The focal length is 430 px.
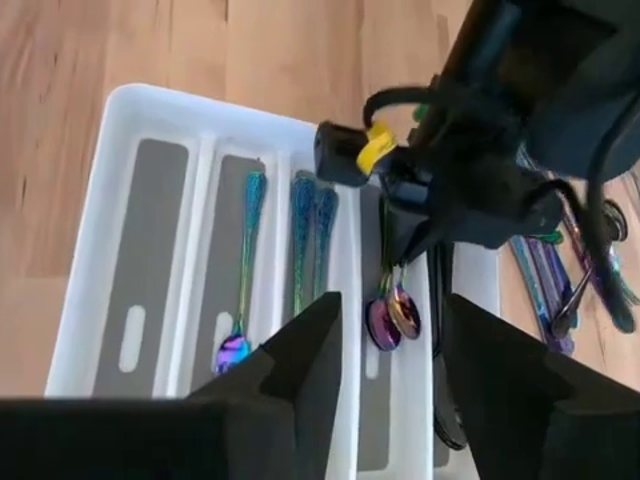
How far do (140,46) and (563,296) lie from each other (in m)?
0.455

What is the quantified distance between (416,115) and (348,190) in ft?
0.371

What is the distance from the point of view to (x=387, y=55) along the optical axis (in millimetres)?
424

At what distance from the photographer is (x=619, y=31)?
0.173 meters

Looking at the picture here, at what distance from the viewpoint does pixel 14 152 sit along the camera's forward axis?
301mm

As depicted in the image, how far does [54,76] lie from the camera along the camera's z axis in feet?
1.049

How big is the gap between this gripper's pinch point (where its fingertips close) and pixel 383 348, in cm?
24.4

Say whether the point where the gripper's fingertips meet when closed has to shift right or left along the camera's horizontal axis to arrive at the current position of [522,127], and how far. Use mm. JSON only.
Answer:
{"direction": "right", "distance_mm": 93}

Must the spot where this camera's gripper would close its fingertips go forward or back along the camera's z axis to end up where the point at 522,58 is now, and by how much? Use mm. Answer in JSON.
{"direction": "forward", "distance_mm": 111}

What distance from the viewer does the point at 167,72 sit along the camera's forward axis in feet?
1.141

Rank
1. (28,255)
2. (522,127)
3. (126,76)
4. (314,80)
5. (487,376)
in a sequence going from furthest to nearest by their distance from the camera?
(314,80)
(126,76)
(28,255)
(522,127)
(487,376)

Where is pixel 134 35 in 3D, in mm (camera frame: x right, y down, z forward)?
(-144, -159, 345)

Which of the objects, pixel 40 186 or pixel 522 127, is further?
pixel 40 186

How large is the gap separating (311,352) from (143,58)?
34.3 cm

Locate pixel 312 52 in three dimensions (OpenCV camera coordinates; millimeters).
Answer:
(-6, -172, 396)

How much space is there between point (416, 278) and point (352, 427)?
0.125 m

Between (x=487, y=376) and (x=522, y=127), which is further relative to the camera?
(x=522, y=127)

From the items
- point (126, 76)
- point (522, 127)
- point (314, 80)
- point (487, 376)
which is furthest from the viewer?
point (314, 80)

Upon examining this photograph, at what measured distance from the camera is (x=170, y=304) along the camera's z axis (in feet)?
1.014

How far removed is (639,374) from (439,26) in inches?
17.32

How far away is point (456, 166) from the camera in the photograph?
0.264m

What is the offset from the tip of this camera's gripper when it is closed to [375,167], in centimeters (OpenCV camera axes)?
(1.6, -6.3, 16.4)

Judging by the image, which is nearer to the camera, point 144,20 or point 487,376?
point 487,376

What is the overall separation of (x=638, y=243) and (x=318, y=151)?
0.442m

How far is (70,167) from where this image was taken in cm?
31.1

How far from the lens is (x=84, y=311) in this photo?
0.896 feet

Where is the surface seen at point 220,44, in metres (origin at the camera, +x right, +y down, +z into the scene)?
(-0.082, -0.164, 0.368)
